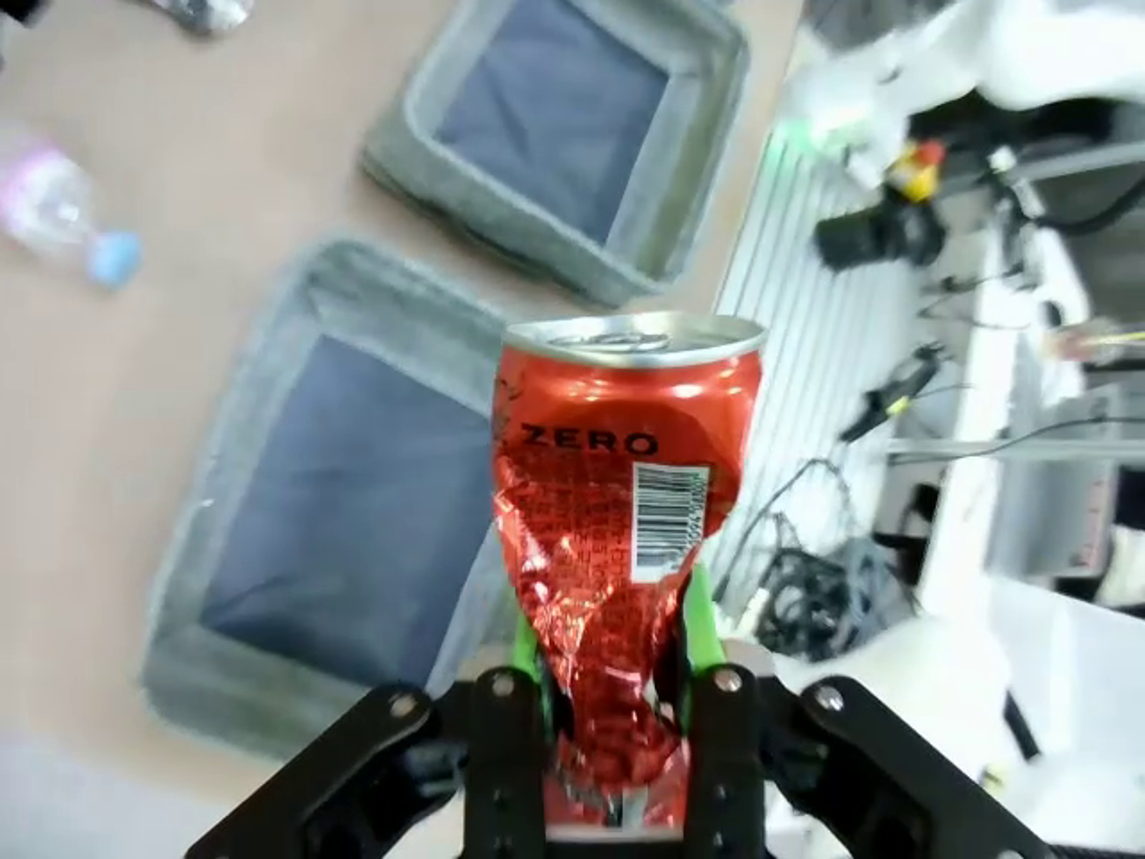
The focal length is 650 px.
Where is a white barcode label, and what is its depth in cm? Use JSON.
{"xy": [670, 493], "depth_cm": 11.3}
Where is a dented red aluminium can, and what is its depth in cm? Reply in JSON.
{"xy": [621, 412], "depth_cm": 10.8}
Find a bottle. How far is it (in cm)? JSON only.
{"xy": [45, 188], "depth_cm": 24.8}
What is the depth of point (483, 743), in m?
0.093
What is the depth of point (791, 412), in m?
0.808
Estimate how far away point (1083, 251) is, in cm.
197.2
